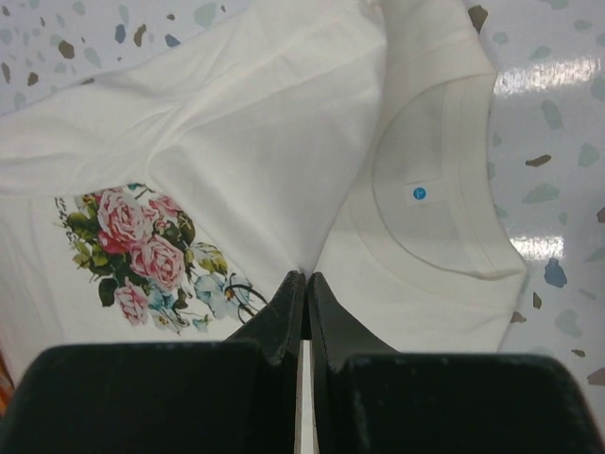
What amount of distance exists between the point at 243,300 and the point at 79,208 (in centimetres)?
21.3

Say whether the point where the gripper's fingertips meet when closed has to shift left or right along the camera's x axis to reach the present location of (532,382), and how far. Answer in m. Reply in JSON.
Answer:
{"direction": "right", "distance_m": 0.020}

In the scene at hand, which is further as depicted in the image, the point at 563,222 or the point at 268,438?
the point at 563,222

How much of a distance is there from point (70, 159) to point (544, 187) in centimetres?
42.2

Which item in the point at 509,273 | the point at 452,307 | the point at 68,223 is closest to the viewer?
the point at 509,273

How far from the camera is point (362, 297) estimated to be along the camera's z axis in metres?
0.306

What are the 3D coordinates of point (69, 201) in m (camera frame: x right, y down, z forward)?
(-0.264, -0.034, 0.404)

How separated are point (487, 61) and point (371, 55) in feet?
0.234

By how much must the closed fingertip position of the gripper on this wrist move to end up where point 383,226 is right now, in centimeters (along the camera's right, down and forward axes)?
(5.7, -2.3, 13.2)

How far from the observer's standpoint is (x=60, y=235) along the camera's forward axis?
0.426 metres

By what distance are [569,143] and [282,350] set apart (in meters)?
0.236

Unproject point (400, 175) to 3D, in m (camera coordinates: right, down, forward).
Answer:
(0.065, -0.041, 0.266)

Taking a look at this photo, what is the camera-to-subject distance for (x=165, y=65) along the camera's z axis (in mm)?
307

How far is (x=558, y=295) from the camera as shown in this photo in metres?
0.250

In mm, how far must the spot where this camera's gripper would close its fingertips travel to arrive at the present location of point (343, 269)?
159

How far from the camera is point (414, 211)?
0.270m

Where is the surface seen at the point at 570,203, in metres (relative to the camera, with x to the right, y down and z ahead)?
(0.164, -0.018, 0.232)

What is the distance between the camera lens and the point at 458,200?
257 mm

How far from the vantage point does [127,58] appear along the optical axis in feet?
1.055

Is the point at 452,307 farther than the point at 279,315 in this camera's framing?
Yes

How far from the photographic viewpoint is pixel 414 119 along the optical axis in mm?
251

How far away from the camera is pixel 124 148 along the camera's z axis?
34.5cm

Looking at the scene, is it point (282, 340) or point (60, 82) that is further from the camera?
point (60, 82)

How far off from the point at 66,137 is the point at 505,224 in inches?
15.90

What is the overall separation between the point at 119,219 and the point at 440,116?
0.321m

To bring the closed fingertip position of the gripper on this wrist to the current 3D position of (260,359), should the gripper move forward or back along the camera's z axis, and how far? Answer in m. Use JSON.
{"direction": "back", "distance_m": 0.110}

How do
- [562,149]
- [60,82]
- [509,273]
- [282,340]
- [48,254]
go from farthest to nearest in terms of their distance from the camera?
1. [48,254]
2. [60,82]
3. [509,273]
4. [562,149]
5. [282,340]
